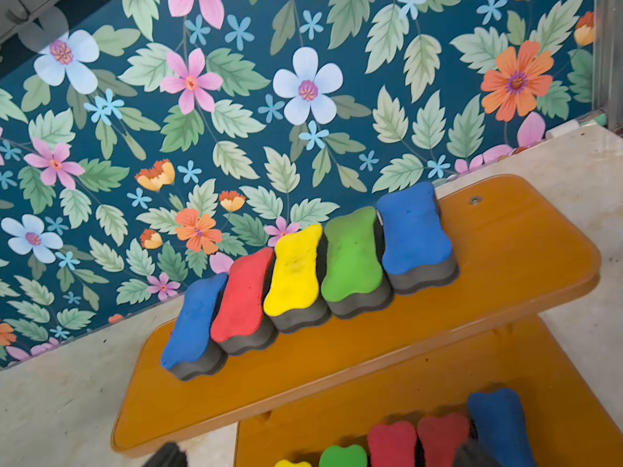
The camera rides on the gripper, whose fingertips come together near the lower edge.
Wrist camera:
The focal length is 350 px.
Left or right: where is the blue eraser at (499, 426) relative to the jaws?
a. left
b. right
b
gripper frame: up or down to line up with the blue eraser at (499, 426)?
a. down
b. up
a
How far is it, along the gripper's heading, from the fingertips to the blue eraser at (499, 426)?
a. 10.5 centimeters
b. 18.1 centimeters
a
